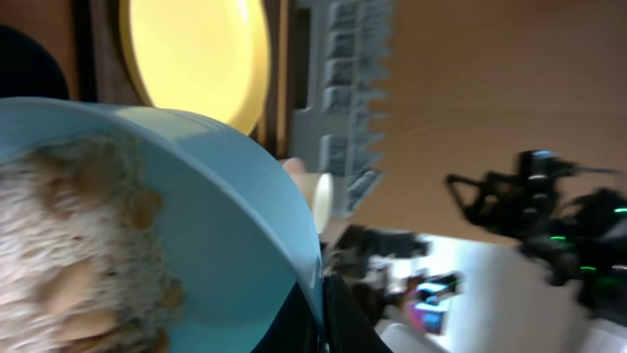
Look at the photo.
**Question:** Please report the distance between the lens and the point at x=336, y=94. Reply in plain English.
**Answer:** The camera sees the point at x=336, y=94 at a depth of 18.7 inches.

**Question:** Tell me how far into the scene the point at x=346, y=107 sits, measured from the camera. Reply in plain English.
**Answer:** The range from the camera to the point at x=346, y=107 is 18.6 inches.

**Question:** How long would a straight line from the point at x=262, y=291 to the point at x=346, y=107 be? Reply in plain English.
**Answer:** Between the point at x=262, y=291 and the point at x=346, y=107, the distance is 14.7 inches.

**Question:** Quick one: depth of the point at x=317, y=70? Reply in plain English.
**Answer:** The camera depth at the point at x=317, y=70 is 18.6 inches.

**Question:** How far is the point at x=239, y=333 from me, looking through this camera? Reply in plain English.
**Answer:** Judging by eye, the point at x=239, y=333 is 5.6 inches from the camera.

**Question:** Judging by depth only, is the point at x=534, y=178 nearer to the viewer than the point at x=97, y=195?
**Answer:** no

